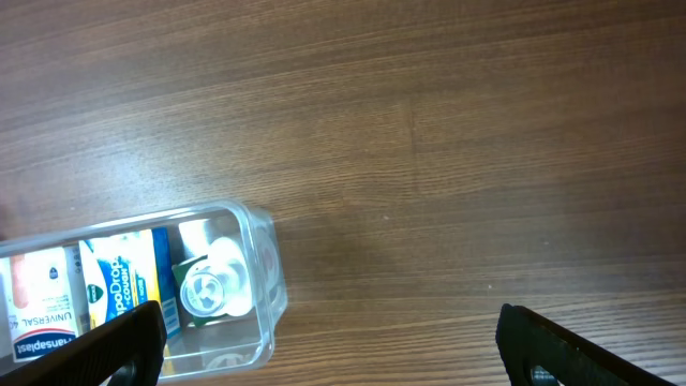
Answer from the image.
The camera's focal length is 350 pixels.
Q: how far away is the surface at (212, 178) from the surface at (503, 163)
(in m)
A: 0.295
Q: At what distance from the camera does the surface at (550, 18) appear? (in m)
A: 0.334
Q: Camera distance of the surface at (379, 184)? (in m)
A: 0.349
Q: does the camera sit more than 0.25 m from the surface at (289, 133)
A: yes
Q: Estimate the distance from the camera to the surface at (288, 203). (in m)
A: 0.359
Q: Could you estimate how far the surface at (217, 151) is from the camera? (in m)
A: 0.368
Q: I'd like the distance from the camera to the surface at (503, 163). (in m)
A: 0.337
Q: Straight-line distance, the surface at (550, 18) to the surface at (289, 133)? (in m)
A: 0.279
